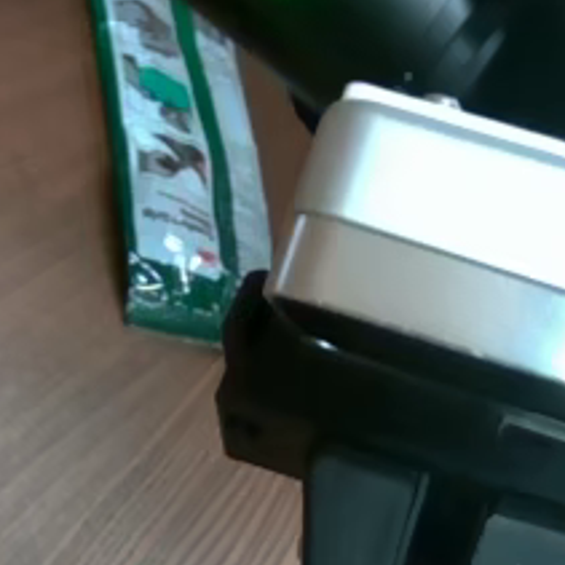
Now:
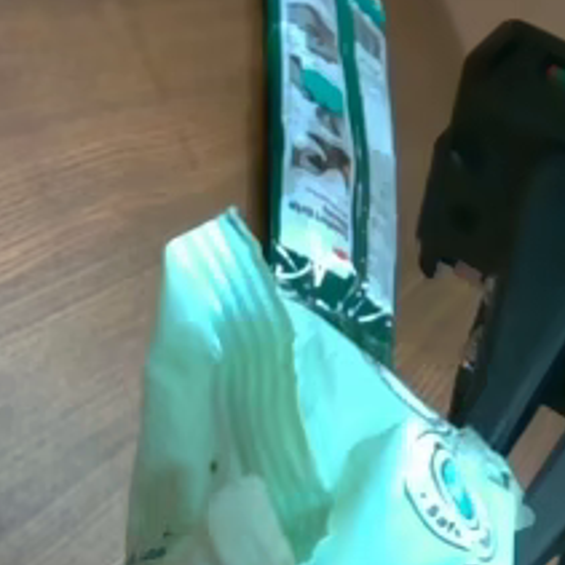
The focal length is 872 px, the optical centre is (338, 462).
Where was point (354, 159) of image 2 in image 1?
[209, 154]
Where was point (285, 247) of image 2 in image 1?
[144, 258]
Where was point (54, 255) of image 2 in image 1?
out of view
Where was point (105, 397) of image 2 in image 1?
out of view
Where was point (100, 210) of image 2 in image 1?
out of view
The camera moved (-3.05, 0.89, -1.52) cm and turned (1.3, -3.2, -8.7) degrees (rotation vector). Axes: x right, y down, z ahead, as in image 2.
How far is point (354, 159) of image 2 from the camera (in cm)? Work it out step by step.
Match in image 1: (209, 154)
Lens distortion: small
With the camera's turn undone = (209, 154) rotated by (-1.3, 3.2, 8.7) degrees = (305, 165)
Disparity in x = 305 - 354 = -49 px
Pixels from centre = 305 - 338 = -33 px
Depth = (focal length · move right - pixels from centre · move ahead) / disparity = (872 · (-3.05) - (-33) · (-1.52)) / (-49) = (-2659.6 - 50.16) / (-49) = -2709.76 / (-49) = 55.3 cm
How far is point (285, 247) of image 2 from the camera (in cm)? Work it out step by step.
Match in image 1: (144, 258)
Lens distortion: small
With the camera's turn undone = (144, 258) rotated by (-1.3, 3.2, 8.7) degrees = (226, 258)
Disparity in x = 226 - 285 = -59 px
Pixels from centre = 226 - 338 = -112 px
Depth = (focal length · move right - pixels from centre · move ahead) / disparity = (872 · (-3.05) - (-112) · (-1.52)) / (-59) = (-2659.6 - 170.24) / (-59) = -2829.84 / (-59) = 48.0 cm
